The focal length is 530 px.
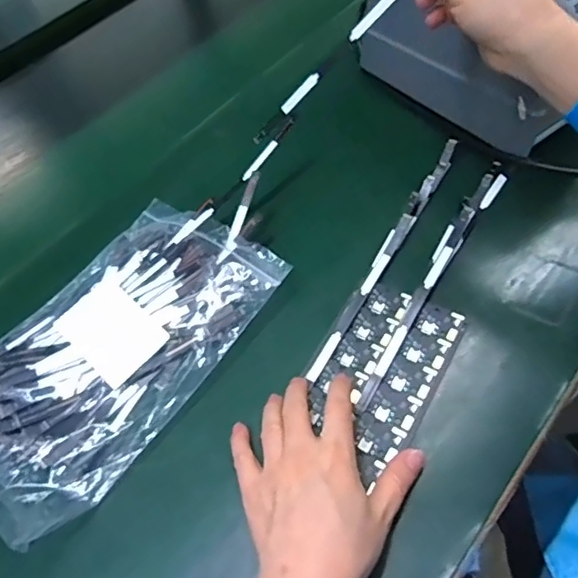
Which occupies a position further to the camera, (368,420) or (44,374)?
(44,374)

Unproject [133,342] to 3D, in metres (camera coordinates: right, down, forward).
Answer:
(-0.106, 0.037, 0.363)

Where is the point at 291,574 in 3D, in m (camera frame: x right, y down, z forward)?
(0.001, 0.129, 0.241)

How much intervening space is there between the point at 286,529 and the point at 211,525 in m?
0.063

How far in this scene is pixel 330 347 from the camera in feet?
1.140

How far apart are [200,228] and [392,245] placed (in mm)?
141

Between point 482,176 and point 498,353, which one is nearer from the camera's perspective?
point 498,353

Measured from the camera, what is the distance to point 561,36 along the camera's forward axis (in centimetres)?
26.4

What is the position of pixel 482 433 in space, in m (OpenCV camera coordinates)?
(0.111, 0.083, 0.306)

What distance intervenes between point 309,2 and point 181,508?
4.296ft

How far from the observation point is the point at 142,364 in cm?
35.8

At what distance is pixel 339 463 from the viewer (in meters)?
0.270

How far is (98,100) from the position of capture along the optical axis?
2.015 metres

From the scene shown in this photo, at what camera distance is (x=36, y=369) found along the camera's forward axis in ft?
1.178

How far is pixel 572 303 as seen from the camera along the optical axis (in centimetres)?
35.0

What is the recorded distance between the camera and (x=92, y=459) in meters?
0.325

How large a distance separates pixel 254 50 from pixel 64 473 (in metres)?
1.251

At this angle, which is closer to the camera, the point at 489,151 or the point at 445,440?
the point at 445,440

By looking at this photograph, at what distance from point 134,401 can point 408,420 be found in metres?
0.175

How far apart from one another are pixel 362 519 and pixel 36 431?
209 millimetres

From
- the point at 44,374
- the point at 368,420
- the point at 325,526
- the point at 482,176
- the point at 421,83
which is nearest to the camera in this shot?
the point at 325,526

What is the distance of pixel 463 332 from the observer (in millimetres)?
343

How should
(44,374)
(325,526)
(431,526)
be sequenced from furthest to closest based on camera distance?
1. (44,374)
2. (431,526)
3. (325,526)
